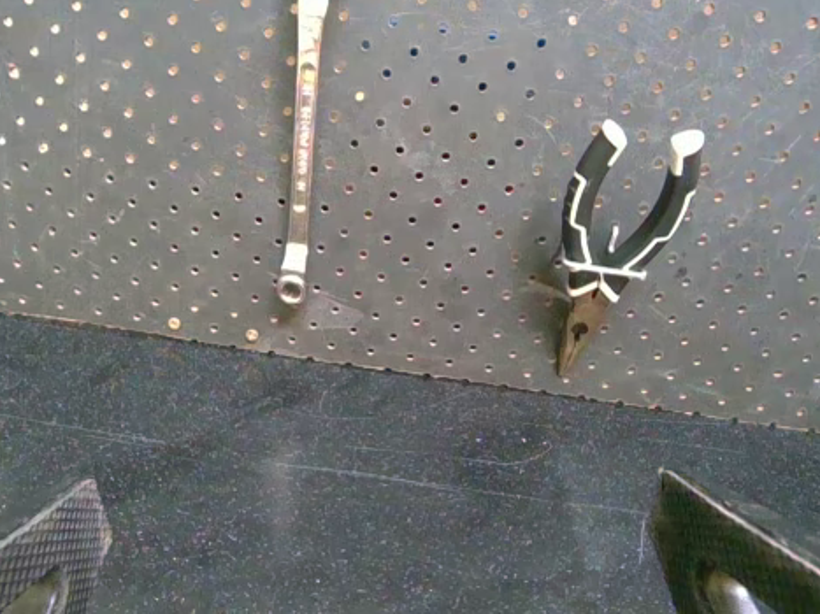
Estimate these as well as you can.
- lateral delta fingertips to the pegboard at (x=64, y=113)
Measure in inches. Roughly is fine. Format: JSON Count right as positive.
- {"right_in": -7}
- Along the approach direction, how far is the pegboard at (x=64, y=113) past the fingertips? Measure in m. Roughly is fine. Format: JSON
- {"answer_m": 0.25}
